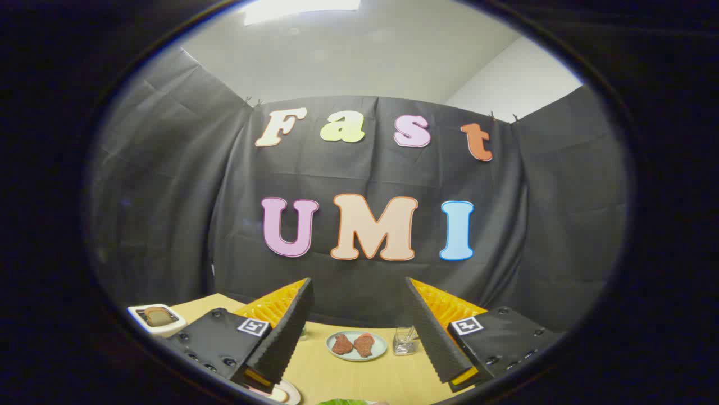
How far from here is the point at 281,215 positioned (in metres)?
0.793

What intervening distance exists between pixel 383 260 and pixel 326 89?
2009 millimetres

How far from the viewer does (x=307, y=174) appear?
0.828 meters

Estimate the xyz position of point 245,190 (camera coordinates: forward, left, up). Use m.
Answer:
(0.832, 0.632, 0.116)

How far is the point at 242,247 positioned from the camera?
0.767 metres

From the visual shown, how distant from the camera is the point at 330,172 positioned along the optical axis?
82.4 cm

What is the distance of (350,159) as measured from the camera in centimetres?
83.2

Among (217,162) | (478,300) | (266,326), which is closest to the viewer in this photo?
(266,326)

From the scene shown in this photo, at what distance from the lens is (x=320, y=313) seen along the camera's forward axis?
2.321 feet

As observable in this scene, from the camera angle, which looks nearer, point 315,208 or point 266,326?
point 266,326

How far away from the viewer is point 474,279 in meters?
0.679

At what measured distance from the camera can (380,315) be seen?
698 millimetres

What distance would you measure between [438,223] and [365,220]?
322 mm

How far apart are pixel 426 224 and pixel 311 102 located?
1.066m

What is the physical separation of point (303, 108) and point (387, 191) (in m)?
0.798

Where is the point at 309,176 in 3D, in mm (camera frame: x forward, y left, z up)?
(826, 259, 181)

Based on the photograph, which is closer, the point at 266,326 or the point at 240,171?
the point at 266,326

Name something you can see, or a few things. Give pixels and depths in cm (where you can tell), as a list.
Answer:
- white toaster (156, 319)
- wooden table (359, 377)
- round plate (283, 391)
- clear glass (404, 341)
- pale plate (356, 345): 44.7 cm
